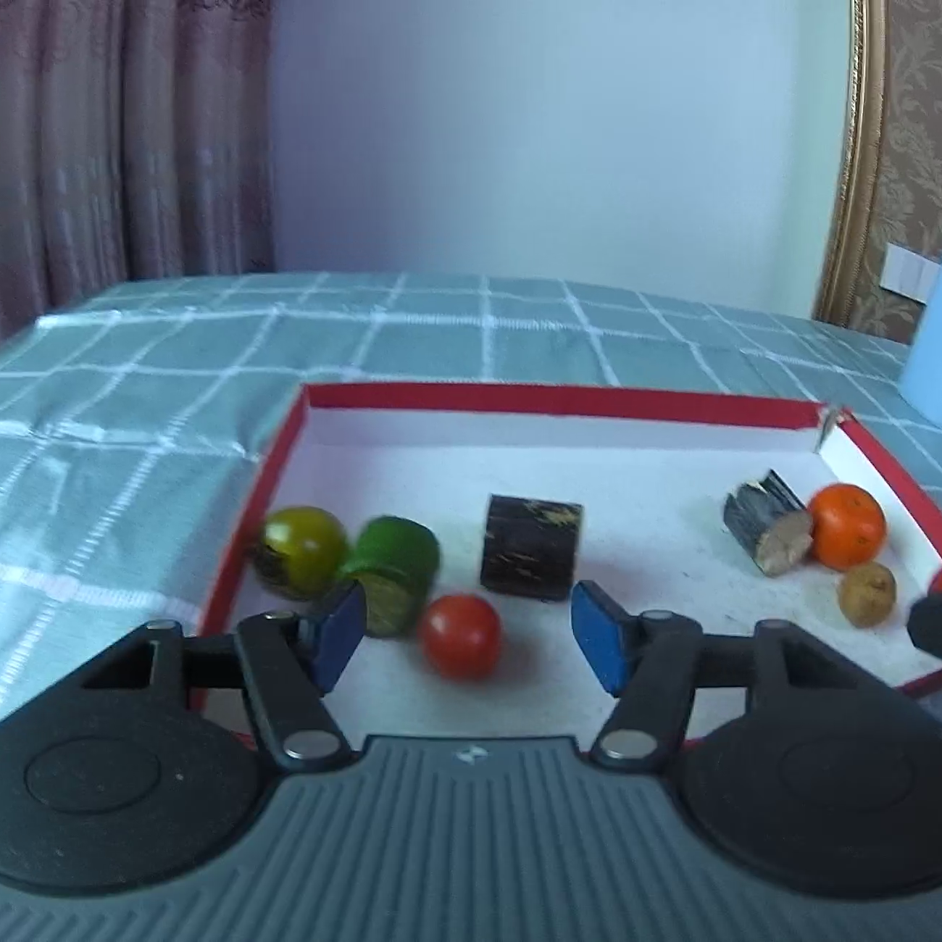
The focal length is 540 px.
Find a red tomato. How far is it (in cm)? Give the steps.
Pixel: (459, 635)
Endpoints: (418, 638), (501, 638)
Size in the image = 501 − 418 = 83 px
Actual size ≈ 2.6 cm
Depth = focal length × actual size ÷ size in the image = 540 × 2.6 ÷ 83 = 16.9 cm
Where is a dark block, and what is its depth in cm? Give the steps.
Pixel: (532, 548)
Endpoints: (524, 597), (536, 498)
Size in the image = √((536 − 524)² + (597 − 498)²) = 100 px
Actual size ≈ 3.5 cm
Depth = focal length × actual size ÷ size in the image = 540 × 3.5 ÷ 100 = 18.9 cm
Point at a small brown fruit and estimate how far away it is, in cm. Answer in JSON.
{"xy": [867, 593], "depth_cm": 17.4}
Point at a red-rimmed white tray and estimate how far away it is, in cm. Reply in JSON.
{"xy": [559, 399], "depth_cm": 27.7}
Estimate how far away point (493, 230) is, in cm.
106.7
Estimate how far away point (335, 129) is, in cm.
101.8
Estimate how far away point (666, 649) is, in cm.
8.4
